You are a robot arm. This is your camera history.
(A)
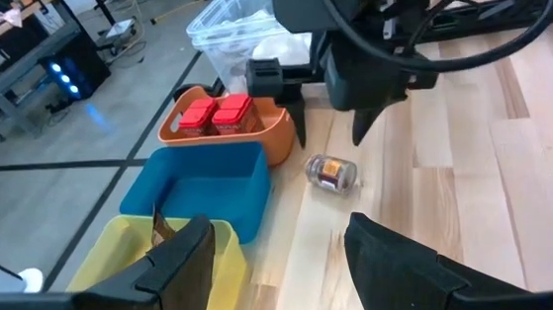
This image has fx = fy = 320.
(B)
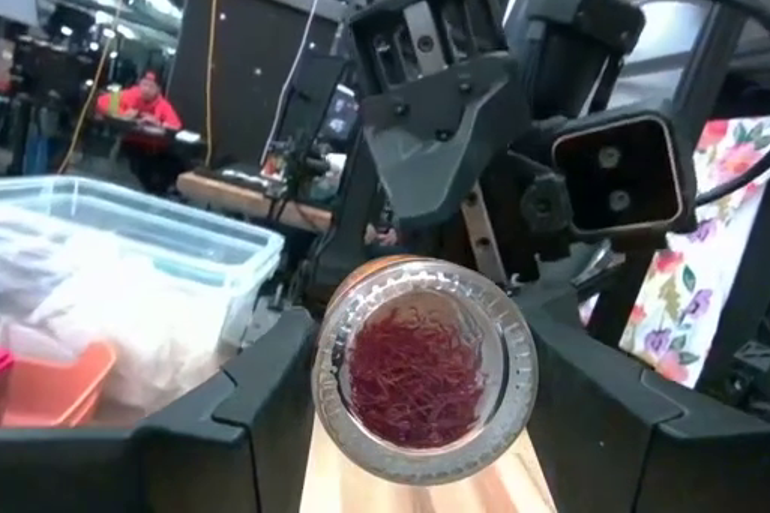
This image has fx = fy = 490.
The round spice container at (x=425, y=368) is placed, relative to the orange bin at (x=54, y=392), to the right in this shot.
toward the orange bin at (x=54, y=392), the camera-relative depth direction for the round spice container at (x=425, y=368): farther
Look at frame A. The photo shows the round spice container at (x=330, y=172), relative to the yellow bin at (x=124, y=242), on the right.
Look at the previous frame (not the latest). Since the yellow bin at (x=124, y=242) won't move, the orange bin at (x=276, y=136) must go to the left in the image to meet it.
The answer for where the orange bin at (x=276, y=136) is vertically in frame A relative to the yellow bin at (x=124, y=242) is up.
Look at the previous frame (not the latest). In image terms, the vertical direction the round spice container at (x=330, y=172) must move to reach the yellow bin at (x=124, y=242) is down.
